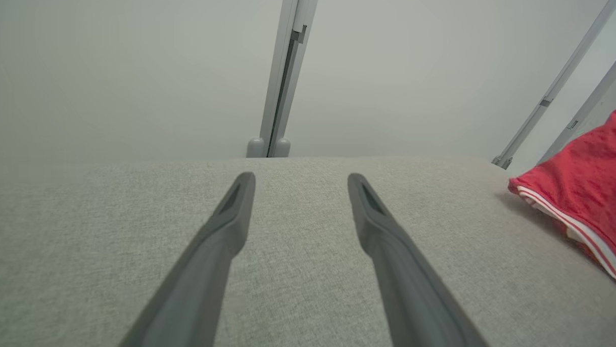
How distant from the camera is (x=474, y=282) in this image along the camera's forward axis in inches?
8.14

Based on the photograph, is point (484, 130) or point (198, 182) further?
point (484, 130)

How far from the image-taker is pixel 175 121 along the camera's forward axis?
0.51 metres

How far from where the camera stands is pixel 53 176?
214 mm

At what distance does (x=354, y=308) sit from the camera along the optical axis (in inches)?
6.52

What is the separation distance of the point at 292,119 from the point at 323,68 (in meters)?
0.14

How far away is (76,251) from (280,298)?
0.448 feet

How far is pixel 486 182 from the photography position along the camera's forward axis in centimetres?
39.2

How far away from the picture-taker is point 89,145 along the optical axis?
1.564 feet

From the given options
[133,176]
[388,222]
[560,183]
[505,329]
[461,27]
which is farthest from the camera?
[461,27]

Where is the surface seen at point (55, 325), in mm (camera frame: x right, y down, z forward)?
(-129, 78, 121)

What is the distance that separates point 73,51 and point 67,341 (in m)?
0.47

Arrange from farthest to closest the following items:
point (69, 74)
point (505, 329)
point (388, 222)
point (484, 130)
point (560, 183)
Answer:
point (484, 130) → point (69, 74) → point (560, 183) → point (505, 329) → point (388, 222)

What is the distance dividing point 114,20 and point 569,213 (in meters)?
0.73

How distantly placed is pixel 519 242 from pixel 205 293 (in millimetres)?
341

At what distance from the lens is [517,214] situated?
1.070 feet

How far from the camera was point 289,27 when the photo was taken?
1.592 ft

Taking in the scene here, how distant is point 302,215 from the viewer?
0.761ft

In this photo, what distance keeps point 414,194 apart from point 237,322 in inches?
9.66

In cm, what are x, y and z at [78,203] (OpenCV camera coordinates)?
(-18.3, 2.4, 19.3)

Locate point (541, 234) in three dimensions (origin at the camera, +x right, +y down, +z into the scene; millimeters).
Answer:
(290, 76, 298)

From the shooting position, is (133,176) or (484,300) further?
(133,176)

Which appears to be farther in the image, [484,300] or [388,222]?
[484,300]
